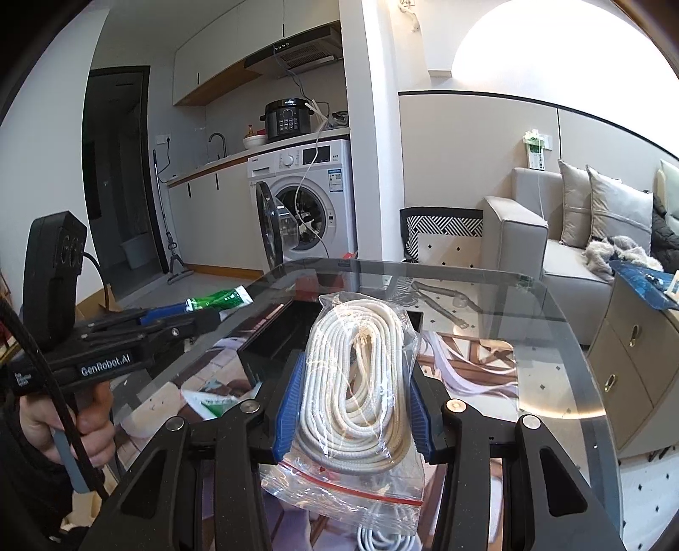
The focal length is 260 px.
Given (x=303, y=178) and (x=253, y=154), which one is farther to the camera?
(x=253, y=154)

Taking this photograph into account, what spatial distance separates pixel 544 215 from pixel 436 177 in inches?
27.86

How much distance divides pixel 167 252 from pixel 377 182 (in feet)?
6.41

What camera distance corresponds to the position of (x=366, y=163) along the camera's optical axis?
1.08 meters

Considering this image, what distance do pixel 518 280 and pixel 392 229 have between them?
0.93 m

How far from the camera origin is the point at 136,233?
187.1 cm

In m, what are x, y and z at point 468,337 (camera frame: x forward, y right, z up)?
(0.353, 0.170, -0.064)

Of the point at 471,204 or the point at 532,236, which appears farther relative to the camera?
the point at 471,204

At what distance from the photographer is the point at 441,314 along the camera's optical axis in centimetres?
46.3

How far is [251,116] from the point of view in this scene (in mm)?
1684

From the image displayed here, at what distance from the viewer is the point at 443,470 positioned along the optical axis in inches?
7.25

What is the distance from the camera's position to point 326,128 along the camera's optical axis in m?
1.17

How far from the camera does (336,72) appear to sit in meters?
1.33

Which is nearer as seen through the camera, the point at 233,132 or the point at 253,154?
the point at 253,154

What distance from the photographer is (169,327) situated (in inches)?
5.53

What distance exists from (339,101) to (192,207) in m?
1.39

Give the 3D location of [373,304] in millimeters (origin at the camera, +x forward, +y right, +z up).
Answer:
(128, 10, -5)

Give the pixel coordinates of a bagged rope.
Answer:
[361,373]
